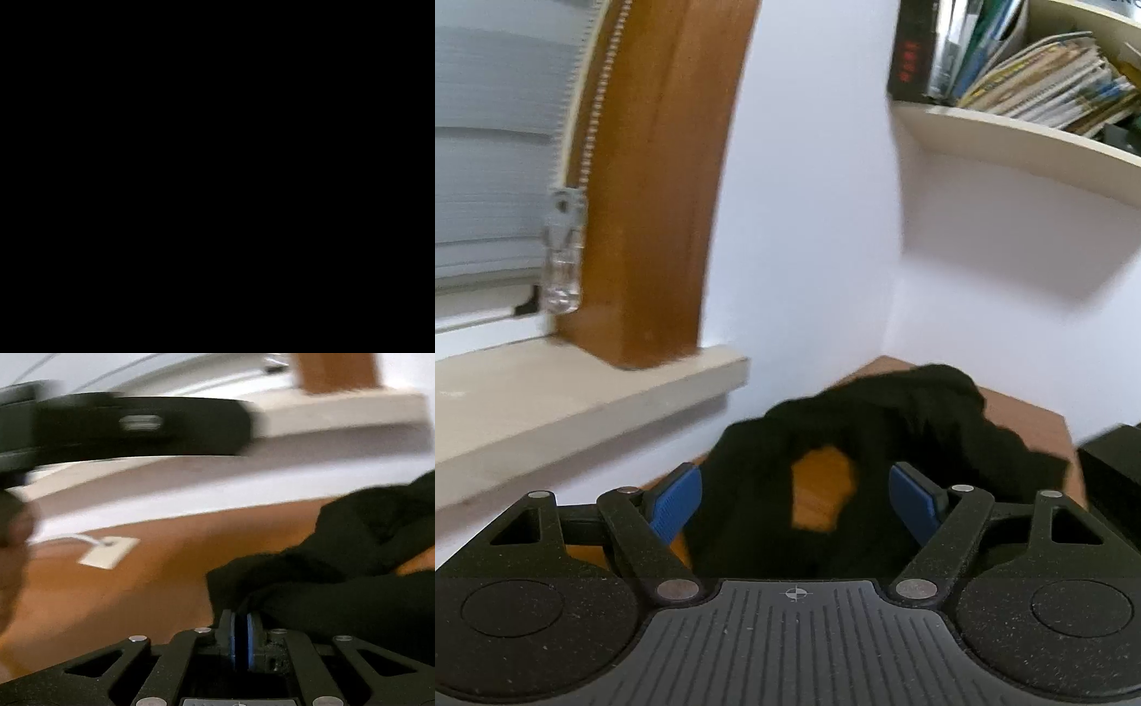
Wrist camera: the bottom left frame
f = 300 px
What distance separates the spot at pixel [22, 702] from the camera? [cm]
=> 4.9 cm
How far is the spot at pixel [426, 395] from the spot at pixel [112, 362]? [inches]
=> 16.4 in
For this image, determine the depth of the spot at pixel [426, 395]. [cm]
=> 26.1 cm
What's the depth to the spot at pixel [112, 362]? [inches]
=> 14.5 in
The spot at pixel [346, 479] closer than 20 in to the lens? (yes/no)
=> yes
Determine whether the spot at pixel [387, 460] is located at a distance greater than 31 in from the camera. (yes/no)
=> no
